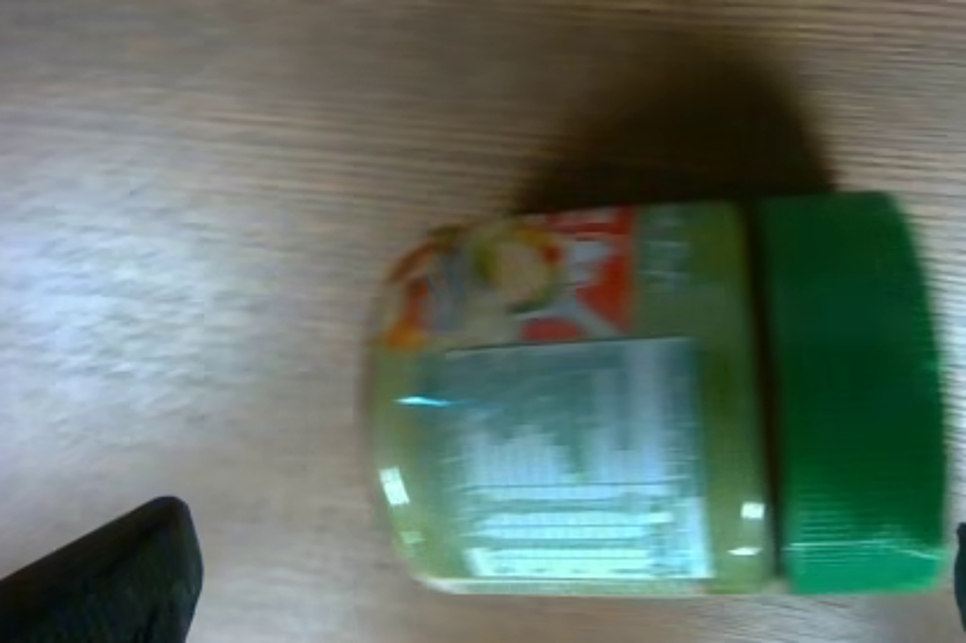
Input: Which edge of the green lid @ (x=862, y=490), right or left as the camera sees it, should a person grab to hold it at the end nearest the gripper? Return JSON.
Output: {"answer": "left"}
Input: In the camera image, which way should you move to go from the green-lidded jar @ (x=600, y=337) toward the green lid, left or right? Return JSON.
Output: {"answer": "right"}
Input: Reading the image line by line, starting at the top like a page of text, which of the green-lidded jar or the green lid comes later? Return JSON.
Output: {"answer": "the green lid"}
